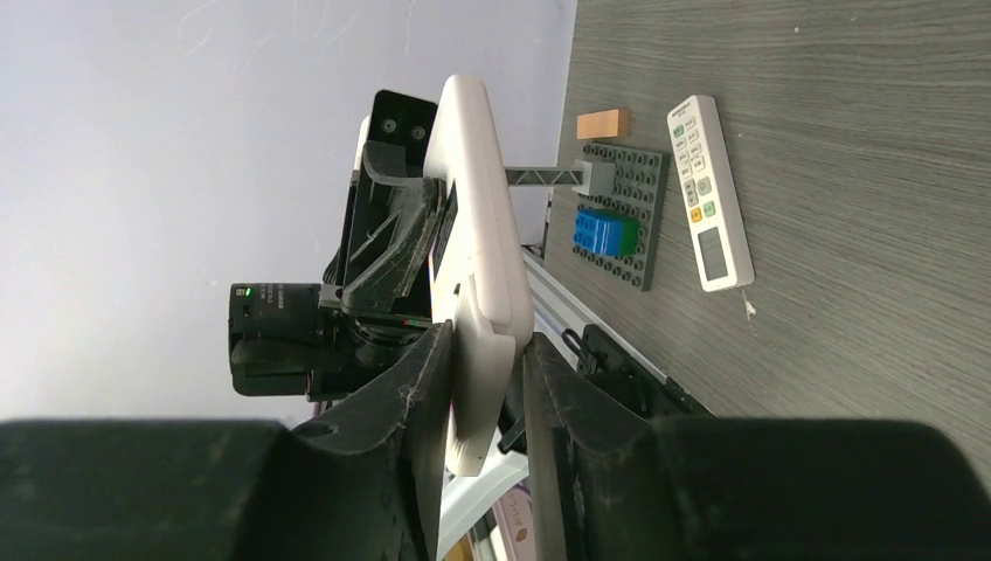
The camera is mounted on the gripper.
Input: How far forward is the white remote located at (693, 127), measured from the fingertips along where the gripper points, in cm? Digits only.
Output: 25.4
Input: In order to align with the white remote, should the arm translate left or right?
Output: right
